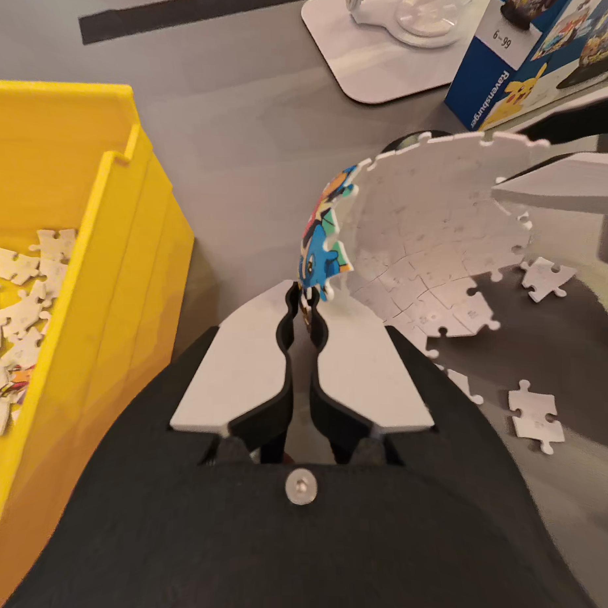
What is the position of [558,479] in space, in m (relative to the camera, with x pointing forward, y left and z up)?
(0.156, -0.148, -0.102)

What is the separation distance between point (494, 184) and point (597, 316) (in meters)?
0.14

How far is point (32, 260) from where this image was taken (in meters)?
0.20

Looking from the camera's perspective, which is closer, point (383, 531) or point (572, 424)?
point (383, 531)

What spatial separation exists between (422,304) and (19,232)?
0.31 meters

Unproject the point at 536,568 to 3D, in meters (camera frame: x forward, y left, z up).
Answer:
(0.043, -0.037, -0.043)

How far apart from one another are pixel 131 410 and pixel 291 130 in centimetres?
25.2

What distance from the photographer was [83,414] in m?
0.10

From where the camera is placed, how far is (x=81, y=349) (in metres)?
0.09

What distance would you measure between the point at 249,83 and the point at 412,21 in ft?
0.57

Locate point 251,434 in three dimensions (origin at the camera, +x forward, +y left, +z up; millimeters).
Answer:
(67, 14, -33)

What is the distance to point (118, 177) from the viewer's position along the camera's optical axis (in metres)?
0.11

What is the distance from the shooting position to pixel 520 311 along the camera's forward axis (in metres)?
0.19

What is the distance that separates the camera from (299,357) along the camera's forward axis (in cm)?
17.9

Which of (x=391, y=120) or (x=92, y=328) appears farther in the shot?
(x=391, y=120)

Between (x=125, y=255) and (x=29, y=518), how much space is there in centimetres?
9.4

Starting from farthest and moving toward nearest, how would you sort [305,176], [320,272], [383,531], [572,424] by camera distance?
[305,176] > [572,424] > [320,272] > [383,531]

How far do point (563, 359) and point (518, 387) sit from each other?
1.48 inches

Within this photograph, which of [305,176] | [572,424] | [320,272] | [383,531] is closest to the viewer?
[383,531]

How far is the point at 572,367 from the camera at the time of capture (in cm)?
17.5

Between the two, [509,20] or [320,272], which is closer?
[320,272]

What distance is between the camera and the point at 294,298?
0.12m

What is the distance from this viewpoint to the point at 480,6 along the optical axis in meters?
0.28
